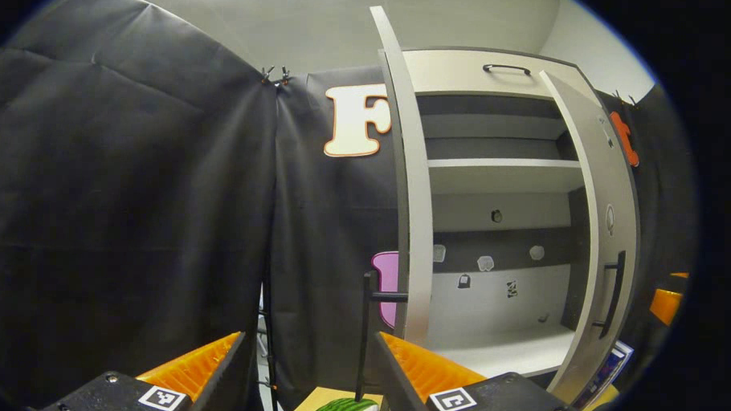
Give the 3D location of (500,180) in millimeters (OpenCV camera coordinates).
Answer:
(301, -67, 512)

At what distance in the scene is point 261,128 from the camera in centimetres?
67.4

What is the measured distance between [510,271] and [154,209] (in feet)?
2.698

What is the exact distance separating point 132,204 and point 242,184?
0.290m

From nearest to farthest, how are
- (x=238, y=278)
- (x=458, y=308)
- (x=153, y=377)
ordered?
(x=153, y=377)
(x=238, y=278)
(x=458, y=308)

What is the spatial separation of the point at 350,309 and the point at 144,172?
2.103ft

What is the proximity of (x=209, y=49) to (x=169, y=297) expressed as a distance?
698 millimetres

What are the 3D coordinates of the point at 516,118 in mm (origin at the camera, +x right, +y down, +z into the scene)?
(353, -223, 478)

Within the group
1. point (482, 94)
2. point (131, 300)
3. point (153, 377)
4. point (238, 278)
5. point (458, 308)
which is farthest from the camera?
point (458, 308)

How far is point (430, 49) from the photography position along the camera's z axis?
1.404 feet

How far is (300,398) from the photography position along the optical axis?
649 mm

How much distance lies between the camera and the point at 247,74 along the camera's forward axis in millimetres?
633

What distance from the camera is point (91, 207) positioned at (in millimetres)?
214

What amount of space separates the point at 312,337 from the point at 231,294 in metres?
0.340

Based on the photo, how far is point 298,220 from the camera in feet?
2.315

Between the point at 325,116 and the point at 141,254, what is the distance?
66.2 cm

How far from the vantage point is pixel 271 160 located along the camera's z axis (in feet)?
2.285

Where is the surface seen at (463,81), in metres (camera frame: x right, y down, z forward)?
(0.194, -0.258, 0.401)

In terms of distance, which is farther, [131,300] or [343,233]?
[343,233]

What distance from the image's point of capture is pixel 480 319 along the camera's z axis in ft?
1.920

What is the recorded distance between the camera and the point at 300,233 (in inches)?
27.53

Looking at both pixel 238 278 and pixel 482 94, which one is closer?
pixel 482 94

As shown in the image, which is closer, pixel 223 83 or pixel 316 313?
pixel 223 83
